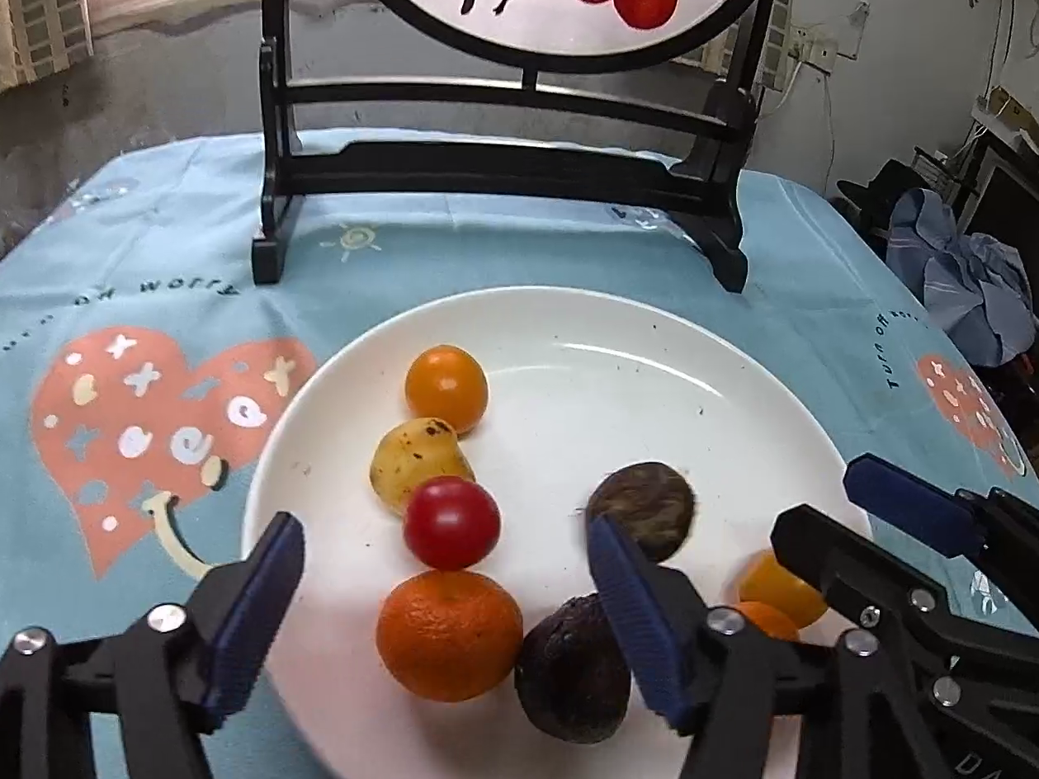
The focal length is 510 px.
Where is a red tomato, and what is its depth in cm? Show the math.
Location: (451, 520)
Edge pixels: (403, 523), (500, 523)
Size in the image = 500 - 403 = 97 px
Real size ≈ 3.0 cm
Depth = focal length × real size / size in the image = 510 × 3.0 / 97 = 15.8 cm
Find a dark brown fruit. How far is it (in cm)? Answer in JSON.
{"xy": [648, 498], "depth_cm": 16.6}
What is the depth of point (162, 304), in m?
0.27
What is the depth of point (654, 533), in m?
0.16
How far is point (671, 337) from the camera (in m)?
0.25
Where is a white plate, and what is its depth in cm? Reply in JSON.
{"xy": [597, 382], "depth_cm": 24.8}
